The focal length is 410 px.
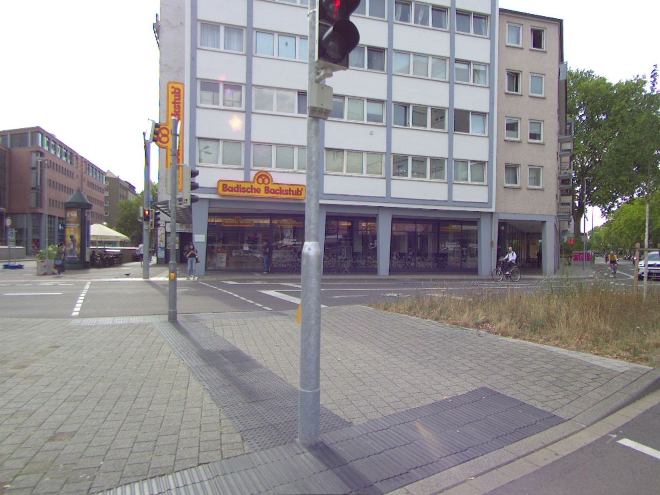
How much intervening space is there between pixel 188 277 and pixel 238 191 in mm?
5862

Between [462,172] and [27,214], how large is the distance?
2797 inches

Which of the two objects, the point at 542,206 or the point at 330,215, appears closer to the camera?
the point at 542,206

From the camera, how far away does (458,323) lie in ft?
23.2

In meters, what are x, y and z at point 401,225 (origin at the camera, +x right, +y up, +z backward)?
(5.06, 1.53, -28.82)

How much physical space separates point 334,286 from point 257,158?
32.4 feet

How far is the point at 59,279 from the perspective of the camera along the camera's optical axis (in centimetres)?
1460

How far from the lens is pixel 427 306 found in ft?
28.3

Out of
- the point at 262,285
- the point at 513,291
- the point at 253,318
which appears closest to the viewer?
the point at 253,318

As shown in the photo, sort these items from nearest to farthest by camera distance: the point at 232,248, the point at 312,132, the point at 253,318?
the point at 312,132 → the point at 253,318 → the point at 232,248

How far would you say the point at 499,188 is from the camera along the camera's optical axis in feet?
82.7

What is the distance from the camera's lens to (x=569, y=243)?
60.1 meters

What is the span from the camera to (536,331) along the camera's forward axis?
6.34m

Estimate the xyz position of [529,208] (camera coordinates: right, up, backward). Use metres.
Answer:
(12.61, 2.40, -25.88)

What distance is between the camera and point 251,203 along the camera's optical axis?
23168 mm

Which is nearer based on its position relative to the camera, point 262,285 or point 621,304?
point 621,304

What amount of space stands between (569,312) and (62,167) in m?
89.4

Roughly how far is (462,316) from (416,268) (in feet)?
52.0

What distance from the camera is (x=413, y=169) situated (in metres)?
23.5

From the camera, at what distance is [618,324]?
6.24 metres

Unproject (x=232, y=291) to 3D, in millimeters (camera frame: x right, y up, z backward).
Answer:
(-2958, -1270, -12279)

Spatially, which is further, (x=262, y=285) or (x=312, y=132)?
(x=262, y=285)

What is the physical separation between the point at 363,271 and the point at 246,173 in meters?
7.71
